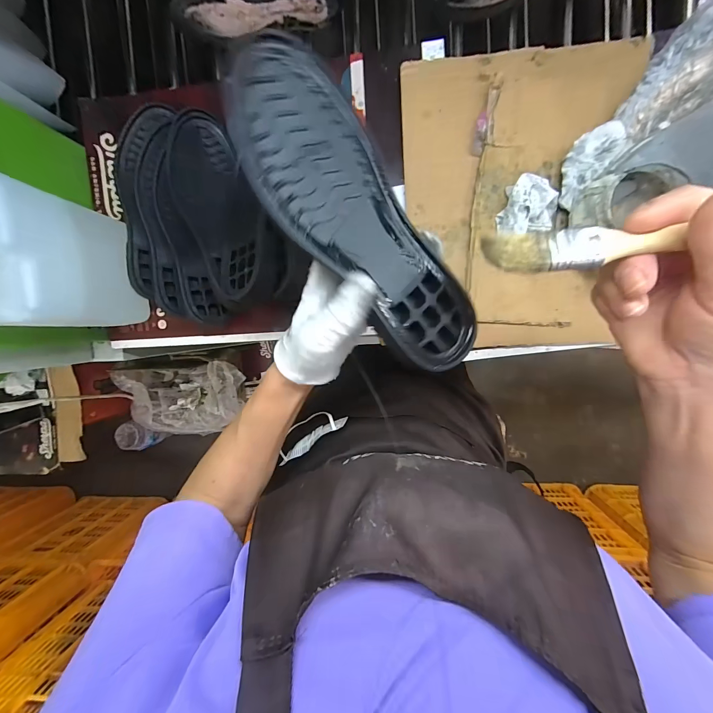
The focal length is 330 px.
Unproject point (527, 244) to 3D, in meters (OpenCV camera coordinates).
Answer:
(0.089, -0.058, 0.170)

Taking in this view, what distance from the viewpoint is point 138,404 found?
1102 mm

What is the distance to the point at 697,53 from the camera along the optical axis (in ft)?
1.04

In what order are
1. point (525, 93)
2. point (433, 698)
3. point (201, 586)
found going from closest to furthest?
point (433, 698), point (201, 586), point (525, 93)

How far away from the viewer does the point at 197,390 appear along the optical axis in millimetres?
1114

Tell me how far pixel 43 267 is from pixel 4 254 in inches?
1.03

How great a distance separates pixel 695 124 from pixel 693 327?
9.03 inches

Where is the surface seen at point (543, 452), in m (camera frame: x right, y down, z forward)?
(0.647, 0.333, 1.136)

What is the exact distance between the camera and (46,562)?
41.22 inches

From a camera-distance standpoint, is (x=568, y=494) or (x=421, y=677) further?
(x=568, y=494)

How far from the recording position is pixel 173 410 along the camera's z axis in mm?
1077

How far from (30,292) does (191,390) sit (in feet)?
2.86

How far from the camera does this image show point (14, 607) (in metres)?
0.88

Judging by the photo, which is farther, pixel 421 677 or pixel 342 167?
pixel 342 167

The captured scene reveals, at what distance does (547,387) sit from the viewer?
1110mm

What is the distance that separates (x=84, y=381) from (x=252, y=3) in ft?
3.50

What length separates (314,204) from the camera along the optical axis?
205 mm

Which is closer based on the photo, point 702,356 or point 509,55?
point 702,356

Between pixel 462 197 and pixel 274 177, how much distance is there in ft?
0.83

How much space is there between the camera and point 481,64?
35.8cm

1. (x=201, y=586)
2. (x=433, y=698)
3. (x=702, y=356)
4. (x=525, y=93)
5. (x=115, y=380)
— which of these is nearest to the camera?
(x=433, y=698)

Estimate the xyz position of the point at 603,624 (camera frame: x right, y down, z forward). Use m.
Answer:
(0.132, 0.143, 0.175)

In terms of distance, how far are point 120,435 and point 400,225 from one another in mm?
1280
